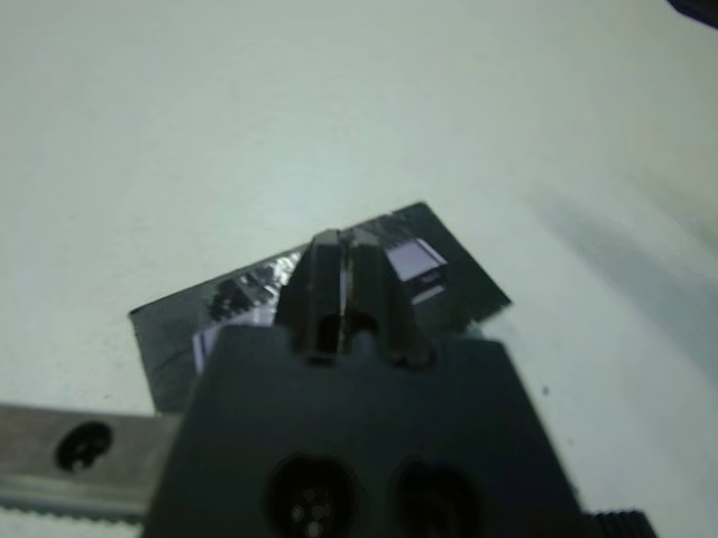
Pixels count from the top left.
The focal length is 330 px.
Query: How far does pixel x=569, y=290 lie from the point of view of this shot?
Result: 15.3cm
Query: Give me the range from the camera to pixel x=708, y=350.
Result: 13.9cm
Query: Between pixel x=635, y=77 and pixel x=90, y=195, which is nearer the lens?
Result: pixel x=90, y=195
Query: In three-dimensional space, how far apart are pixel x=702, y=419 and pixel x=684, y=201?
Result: 13.9cm
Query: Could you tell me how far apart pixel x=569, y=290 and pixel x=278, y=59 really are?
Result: 23.4cm
